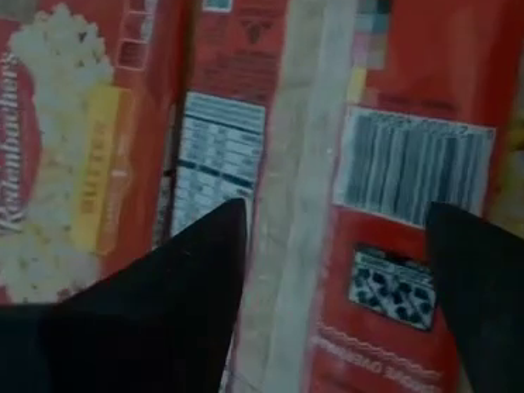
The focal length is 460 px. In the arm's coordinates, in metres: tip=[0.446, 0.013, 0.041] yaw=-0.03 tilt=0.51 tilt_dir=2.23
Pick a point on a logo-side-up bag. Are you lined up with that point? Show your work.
Logo-side-up bag: pixel (47, 183)
Going straight down, the gripper lands at: (361, 215)
Error right in the picture ~ -0.131 m
Error up in the picture ~ 0.007 m
Picture right, in the arm's axes = (cos(yaw), sin(yaw)) = (cos(-0.03), sin(-0.03)) = (1.000, -0.030)
Picture up, in the arm's axes = (-sin(yaw), cos(yaw)) = (0.030, 1.000)
Move = error right * picture right + error up * picture up = -0.131 * (1.000, -0.030) + 0.007 * (0.030, 1.000) = (-0.131, 0.011) m
Goal = tip + move = (0.446, 0.013) + (-0.131, 0.011) = (0.315, 0.024) m
Length of the move = sqrt((-0.131)**2 + 0.011**2) = 0.131 m
Lined up (within 0.02 m)? 0.131 >= 0.02, so no
